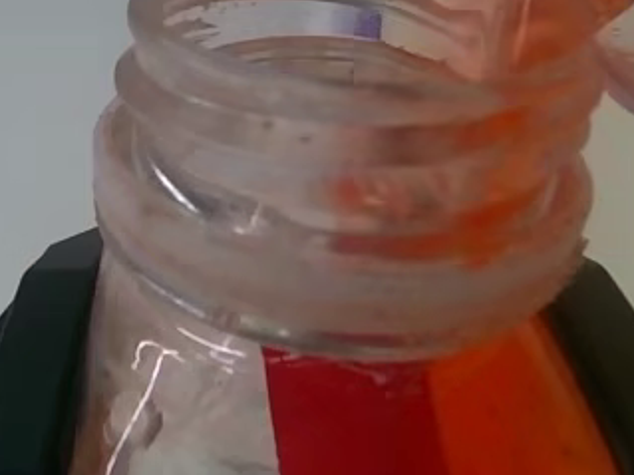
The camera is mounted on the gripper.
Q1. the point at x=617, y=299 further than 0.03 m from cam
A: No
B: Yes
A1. B: Yes

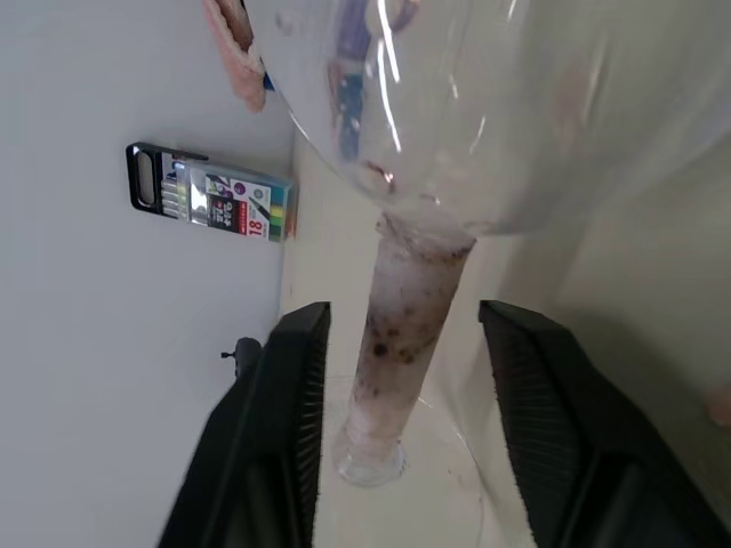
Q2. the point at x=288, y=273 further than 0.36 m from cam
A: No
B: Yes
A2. B: Yes

